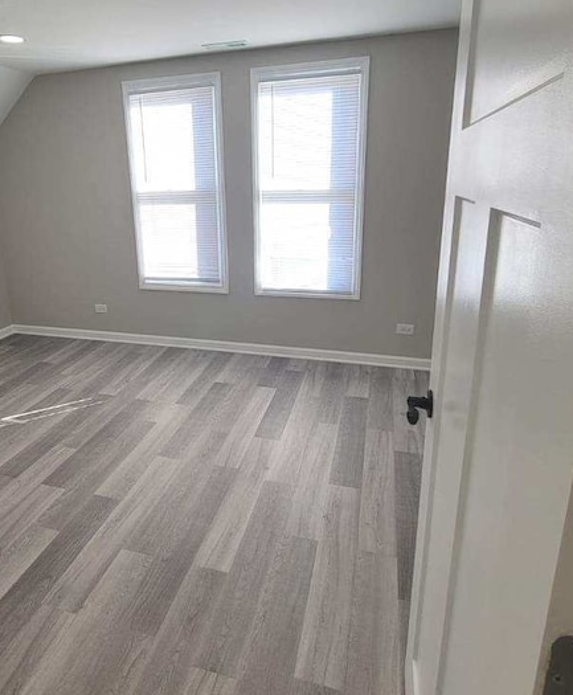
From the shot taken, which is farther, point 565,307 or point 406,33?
point 406,33

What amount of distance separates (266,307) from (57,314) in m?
2.16

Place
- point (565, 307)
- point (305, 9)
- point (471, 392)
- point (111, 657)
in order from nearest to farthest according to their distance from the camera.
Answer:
1. point (565, 307)
2. point (471, 392)
3. point (111, 657)
4. point (305, 9)

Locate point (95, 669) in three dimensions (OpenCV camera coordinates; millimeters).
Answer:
(-623, 1022, 1490)

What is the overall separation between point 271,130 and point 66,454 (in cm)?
266

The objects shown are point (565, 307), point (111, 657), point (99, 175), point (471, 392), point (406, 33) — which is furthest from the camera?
point (99, 175)

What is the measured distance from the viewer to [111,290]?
4.00 m

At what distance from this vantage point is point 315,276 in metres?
3.63

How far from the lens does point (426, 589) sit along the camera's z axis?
1.17 meters

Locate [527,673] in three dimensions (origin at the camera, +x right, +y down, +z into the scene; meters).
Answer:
(0.19, 0.26, 0.42)

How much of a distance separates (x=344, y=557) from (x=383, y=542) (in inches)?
7.9

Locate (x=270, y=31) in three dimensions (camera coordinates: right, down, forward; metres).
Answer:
(-0.10, -2.01, 2.64)

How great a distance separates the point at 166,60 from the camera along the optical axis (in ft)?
10.5

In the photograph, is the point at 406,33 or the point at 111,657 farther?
the point at 406,33

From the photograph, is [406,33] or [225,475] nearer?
[225,475]

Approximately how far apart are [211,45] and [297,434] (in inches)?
106

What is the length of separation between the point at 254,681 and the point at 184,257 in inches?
119

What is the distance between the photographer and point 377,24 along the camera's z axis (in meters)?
2.67

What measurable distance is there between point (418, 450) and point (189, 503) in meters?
1.31

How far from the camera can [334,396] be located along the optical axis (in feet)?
10.7

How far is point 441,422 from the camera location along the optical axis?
104 cm

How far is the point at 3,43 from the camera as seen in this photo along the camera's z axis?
2453mm

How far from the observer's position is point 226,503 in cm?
222
